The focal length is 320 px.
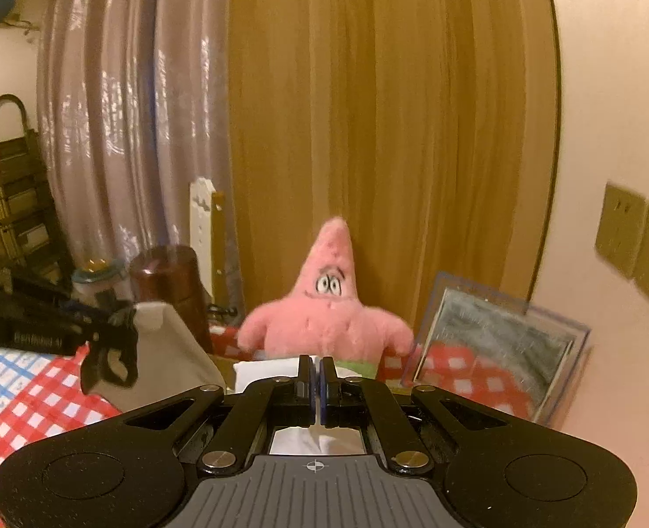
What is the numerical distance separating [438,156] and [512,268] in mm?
213

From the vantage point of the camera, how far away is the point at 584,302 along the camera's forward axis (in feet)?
1.050

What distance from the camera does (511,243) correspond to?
454 mm

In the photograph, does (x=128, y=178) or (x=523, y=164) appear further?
(x=128, y=178)

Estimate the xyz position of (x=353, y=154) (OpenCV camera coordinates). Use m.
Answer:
(0.041, -0.155, 0.448)

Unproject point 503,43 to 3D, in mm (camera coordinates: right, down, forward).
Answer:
(256, -318, 338)

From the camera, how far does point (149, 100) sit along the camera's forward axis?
1260mm

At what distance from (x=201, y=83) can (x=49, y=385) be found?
127.8cm

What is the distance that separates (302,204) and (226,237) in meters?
0.600

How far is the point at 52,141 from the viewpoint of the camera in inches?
55.90

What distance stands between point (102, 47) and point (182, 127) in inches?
29.57

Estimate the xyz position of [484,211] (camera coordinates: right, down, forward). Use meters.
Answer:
(0.237, -0.080, 0.445)

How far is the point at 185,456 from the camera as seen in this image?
56 mm

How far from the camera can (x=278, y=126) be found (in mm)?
447

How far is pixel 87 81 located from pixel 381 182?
177.0cm

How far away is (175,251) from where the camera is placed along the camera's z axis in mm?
457

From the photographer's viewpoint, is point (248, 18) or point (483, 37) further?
point (248, 18)

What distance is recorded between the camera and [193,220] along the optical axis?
3.943 feet

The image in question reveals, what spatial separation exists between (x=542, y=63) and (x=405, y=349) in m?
0.476

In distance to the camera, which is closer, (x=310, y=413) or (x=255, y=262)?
(x=310, y=413)

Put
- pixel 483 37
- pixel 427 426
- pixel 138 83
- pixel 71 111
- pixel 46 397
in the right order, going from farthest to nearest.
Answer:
1. pixel 71 111
2. pixel 138 83
3. pixel 46 397
4. pixel 483 37
5. pixel 427 426

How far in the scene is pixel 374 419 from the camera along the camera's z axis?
69mm

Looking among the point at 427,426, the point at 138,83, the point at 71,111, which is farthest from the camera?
the point at 71,111
